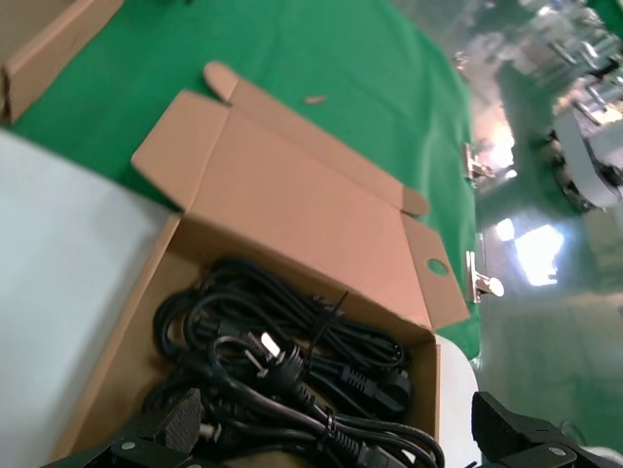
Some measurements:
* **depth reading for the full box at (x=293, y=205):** 337 mm
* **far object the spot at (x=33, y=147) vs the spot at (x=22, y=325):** the spot at (x=33, y=147)
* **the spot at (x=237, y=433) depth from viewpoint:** 230 mm
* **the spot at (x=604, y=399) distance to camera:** 2193 mm
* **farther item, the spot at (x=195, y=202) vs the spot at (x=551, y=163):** the spot at (x=551, y=163)
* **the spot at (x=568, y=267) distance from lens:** 2576 mm
